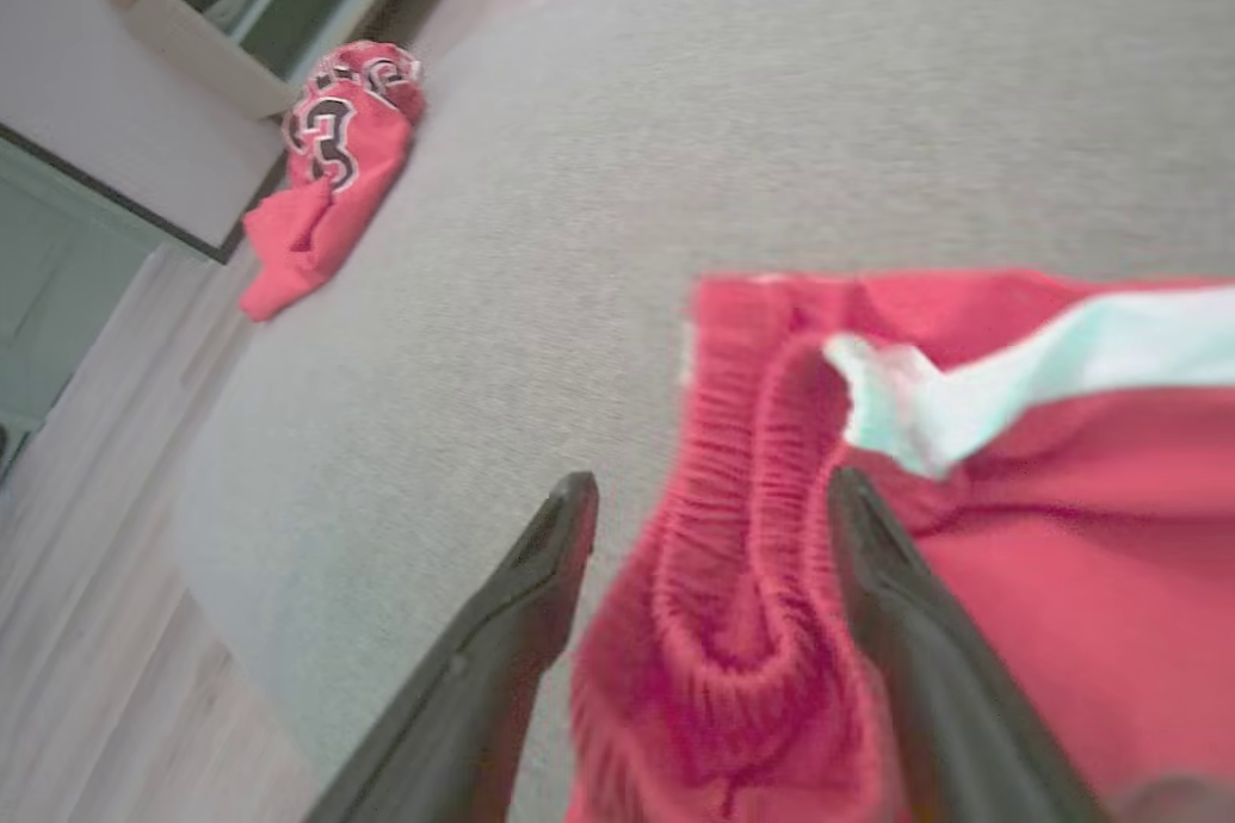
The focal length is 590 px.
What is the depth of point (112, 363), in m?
2.040
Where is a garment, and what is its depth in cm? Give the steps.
Pixel: (349, 123)
Edges: (250, 317), (395, 45)
Apparent size = sqrt((395 - 250)^2 + (317 - 45)^2) = 308 px
True size: about 22.4 cm
Distance = focal length * true size / apparent size = 590 * 22.4 / 308 = 42.9 cm
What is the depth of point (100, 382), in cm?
203.8
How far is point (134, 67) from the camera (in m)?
1.499
